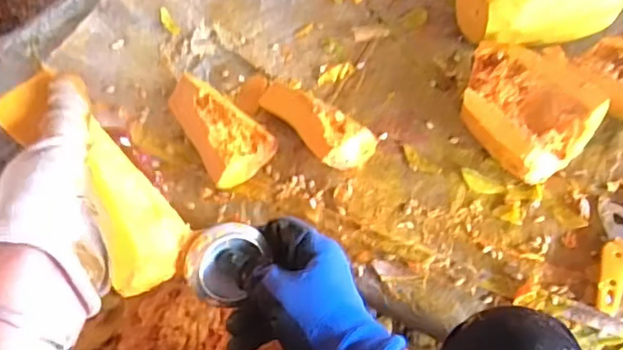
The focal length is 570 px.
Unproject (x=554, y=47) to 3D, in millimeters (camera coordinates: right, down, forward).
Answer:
(300, -157, 679)

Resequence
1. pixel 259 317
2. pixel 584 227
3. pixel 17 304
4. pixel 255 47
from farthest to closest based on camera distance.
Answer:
pixel 255 47 → pixel 584 227 → pixel 259 317 → pixel 17 304

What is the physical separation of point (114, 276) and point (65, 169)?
70 millimetres

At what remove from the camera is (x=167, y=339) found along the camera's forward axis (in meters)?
0.602

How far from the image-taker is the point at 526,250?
0.581m

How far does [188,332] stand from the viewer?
60.1cm

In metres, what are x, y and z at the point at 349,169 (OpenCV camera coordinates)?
(0.044, -0.006, 0.636)

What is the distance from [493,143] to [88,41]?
1.726 ft

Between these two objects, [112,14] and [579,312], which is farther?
[112,14]

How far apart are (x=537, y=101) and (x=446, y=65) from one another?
13.3 cm

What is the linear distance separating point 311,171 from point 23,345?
1.242 feet

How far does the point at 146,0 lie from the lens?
809 millimetres

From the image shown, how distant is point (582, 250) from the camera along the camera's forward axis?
577mm

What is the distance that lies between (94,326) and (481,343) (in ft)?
1.552

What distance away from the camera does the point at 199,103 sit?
662 millimetres

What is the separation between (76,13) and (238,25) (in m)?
0.217

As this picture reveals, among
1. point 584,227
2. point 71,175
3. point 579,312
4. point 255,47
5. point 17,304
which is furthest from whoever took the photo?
point 255,47

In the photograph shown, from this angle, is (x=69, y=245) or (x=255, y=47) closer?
(x=69, y=245)

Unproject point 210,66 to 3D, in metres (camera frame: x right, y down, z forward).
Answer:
(-0.126, -0.137, 0.745)

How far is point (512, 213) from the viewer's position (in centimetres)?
60.6

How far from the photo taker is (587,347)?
1.695 feet

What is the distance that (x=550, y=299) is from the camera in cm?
54.4
